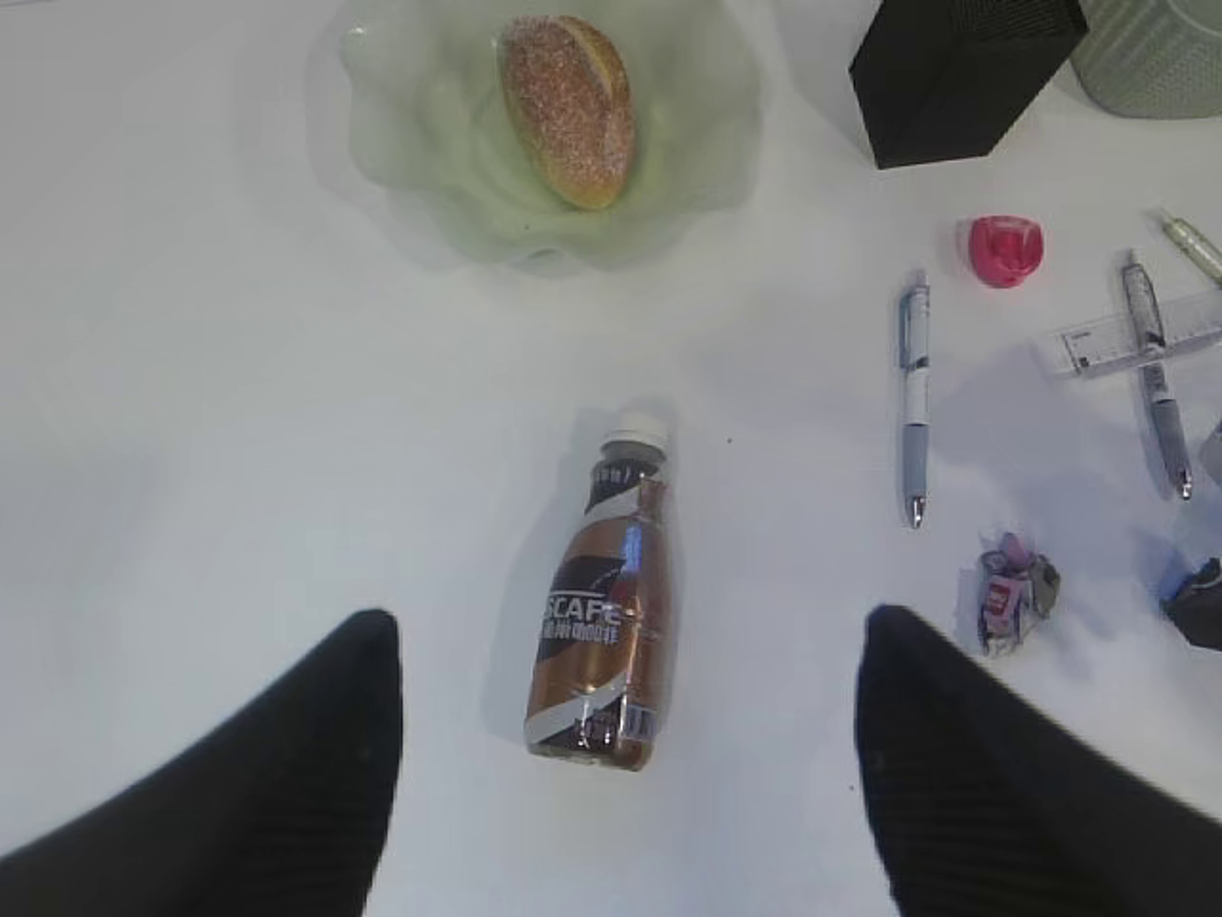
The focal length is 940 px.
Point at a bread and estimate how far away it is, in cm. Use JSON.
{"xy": [562, 71], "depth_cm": 48.1}
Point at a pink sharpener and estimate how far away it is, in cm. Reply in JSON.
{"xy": [1003, 243], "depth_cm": 53.2}
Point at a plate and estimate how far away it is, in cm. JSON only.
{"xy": [434, 142], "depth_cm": 52.6}
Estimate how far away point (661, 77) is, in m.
0.546
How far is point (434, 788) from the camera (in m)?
0.436
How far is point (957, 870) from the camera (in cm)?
9.0
